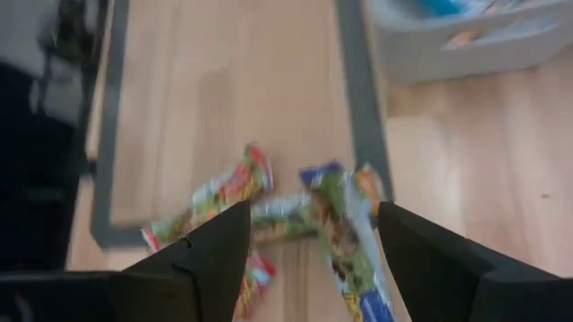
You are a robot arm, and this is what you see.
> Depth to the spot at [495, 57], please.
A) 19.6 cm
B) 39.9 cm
A) 19.6 cm
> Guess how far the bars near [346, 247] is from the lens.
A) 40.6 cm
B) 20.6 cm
B) 20.6 cm
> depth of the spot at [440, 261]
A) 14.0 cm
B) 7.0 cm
B) 7.0 cm
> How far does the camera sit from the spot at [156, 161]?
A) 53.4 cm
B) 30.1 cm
B) 30.1 cm
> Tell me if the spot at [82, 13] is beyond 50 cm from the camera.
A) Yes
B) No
B) No
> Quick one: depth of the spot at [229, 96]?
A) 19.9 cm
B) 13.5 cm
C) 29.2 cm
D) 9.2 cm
C) 29.2 cm
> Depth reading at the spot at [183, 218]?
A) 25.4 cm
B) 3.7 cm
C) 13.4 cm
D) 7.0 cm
A) 25.4 cm
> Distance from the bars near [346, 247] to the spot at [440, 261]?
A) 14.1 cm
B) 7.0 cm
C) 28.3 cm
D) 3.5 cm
A) 14.1 cm
